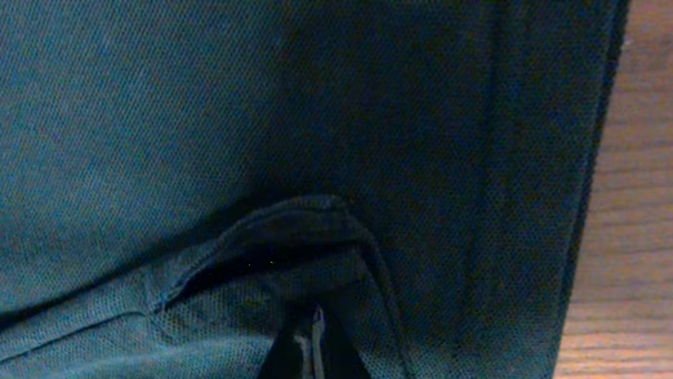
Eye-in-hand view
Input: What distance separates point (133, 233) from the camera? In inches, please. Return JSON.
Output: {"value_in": 3.8}
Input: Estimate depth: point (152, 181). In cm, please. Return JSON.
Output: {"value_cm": 9.2}
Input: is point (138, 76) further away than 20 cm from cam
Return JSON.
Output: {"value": false}
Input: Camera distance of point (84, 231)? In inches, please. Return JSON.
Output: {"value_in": 3.8}
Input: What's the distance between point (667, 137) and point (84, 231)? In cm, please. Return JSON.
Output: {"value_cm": 12.9}
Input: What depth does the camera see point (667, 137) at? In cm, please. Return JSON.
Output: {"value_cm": 8.8}
